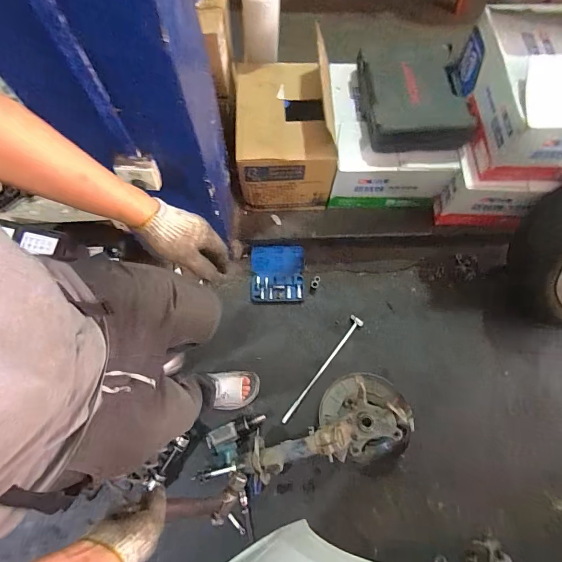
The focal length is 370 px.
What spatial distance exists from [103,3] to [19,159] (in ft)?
0.987

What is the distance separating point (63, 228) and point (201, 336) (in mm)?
763

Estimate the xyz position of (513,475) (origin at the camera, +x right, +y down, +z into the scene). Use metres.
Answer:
(0.867, 0.724, 1.385)

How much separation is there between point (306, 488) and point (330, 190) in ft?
3.489

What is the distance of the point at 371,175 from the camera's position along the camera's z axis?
1257 millimetres

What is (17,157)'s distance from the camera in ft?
1.285

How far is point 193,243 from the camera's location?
522mm

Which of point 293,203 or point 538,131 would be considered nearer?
point 538,131

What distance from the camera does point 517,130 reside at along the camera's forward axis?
1.059 metres

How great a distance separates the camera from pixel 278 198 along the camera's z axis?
1.353 meters

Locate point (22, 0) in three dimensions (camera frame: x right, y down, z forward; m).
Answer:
(-0.369, -0.401, 0.513)

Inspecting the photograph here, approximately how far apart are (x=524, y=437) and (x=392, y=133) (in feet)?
4.159

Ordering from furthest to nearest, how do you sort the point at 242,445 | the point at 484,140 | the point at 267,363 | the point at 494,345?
the point at 494,345, the point at 267,363, the point at 242,445, the point at 484,140

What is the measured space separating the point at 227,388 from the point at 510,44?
1454 mm

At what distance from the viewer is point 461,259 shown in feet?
5.062

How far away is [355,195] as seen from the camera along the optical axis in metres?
1.365

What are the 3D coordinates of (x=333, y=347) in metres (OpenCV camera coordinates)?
(0.206, 0.259, 1.434)

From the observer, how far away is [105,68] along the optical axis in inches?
24.71

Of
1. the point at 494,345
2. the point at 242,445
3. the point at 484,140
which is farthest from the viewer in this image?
the point at 494,345

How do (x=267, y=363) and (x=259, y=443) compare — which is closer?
(x=259, y=443)

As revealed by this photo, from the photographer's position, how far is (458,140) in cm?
121.1

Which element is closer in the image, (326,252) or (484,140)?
(484,140)

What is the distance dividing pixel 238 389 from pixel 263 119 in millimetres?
927
